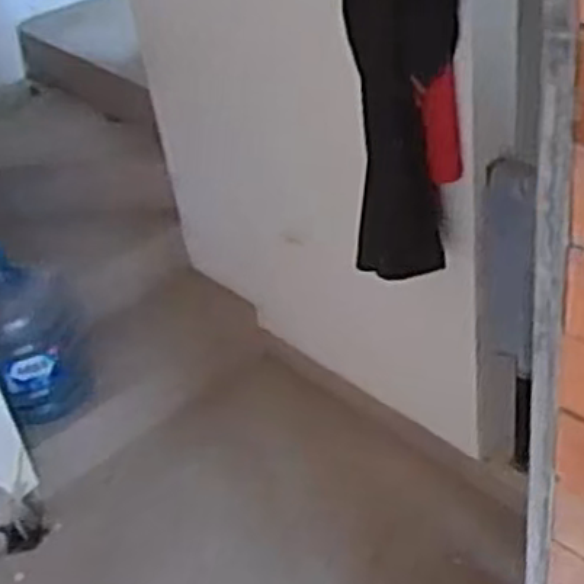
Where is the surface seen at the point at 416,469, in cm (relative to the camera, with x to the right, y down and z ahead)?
(31.5, 45.0, 252.1)

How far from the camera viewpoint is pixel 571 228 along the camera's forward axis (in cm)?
52.7

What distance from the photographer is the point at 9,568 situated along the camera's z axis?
8.424 feet

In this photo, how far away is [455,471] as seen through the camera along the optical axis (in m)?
2.485

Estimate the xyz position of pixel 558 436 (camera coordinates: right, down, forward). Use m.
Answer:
(0.171, 0.093, 0.632)

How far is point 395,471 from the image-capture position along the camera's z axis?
2.548 meters

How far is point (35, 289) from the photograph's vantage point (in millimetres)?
2676

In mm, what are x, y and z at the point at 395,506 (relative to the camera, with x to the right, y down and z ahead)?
(262, 539, 2512)

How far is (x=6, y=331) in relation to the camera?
2.581 meters

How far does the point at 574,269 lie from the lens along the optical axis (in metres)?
0.540

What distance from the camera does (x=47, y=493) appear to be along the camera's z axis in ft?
8.618

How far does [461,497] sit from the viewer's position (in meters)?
2.454
